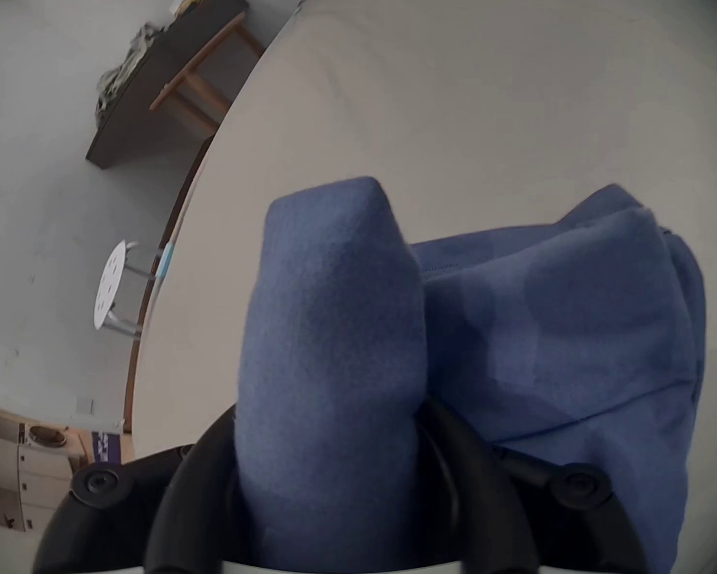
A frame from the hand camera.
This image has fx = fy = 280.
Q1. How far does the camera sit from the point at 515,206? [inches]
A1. around 5.3 in

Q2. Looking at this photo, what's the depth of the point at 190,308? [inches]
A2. around 9.7 in

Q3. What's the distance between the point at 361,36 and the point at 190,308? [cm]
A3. around 42.0 cm

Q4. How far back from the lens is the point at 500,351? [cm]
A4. around 10.0 cm

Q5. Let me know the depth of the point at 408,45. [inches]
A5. around 8.9 in

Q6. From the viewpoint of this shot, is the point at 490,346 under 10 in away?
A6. yes

